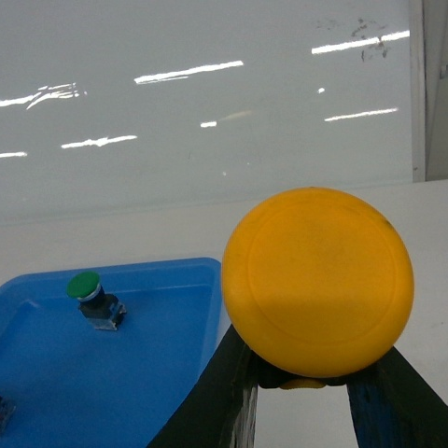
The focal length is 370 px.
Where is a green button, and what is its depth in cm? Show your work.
Pixel: (84, 284)
Edges: (67, 292), (99, 276)
Span in the image = √((99 − 67)² + (292 − 276)²) = 36 px
Real span ≈ 3.9 cm
Depth = focal length × real span / span in the image = 370 × 3.9 / 36 = 40.1 cm
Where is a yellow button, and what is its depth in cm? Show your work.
Pixel: (318, 273)
Edges: (222, 282), (413, 282)
Span in the image = 413 − 222 = 191 px
Real span ≈ 3.6 cm
Depth = focal length × real span / span in the image = 370 × 3.6 / 191 = 7.0 cm
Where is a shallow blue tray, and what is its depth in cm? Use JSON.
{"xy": [86, 386], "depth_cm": 40.5}
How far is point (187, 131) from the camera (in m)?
0.612
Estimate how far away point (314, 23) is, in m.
0.541
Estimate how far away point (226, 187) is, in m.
0.637
